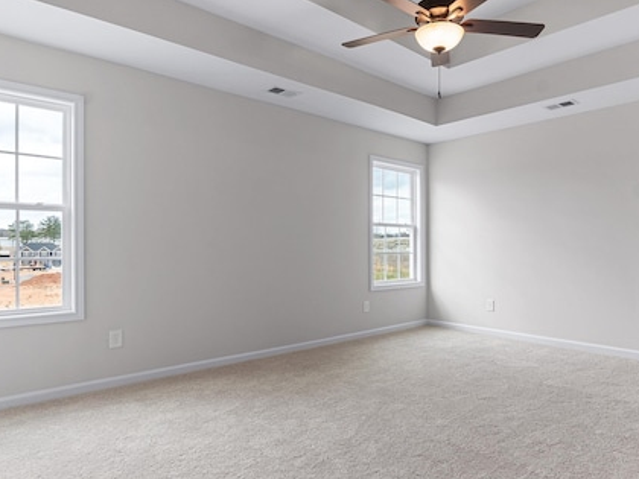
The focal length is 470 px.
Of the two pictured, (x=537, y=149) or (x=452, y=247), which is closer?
(x=537, y=149)

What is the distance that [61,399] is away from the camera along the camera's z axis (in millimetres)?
3625

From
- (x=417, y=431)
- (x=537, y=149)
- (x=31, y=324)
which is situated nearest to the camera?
(x=417, y=431)

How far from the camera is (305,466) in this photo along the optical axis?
2.43 meters

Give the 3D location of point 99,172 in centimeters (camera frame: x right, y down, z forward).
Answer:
(-168, -52, 385)

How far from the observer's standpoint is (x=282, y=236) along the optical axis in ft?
16.1

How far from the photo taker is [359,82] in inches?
182

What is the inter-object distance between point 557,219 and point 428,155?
2.03m

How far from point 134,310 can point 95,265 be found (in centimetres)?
48

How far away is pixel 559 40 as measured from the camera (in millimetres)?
3683

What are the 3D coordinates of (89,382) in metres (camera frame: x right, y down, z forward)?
(-1.72, 1.08, 3.78)

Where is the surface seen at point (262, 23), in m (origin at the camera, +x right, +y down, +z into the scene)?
(-0.43, -1.68, 3.73)

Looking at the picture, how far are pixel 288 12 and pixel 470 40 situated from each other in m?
1.80

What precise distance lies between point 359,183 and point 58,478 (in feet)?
13.3

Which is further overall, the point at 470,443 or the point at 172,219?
the point at 172,219

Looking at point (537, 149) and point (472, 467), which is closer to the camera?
point (472, 467)

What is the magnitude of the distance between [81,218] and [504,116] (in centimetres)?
412

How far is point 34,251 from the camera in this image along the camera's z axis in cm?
371

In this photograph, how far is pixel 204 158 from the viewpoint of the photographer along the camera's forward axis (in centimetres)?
439

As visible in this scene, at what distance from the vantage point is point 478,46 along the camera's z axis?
4177 mm

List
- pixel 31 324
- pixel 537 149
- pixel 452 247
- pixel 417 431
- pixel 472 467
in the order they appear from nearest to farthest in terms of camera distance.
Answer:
pixel 472 467 → pixel 417 431 → pixel 31 324 → pixel 537 149 → pixel 452 247

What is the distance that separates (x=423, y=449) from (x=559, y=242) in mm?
3311

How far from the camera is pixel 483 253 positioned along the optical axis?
5.66 metres
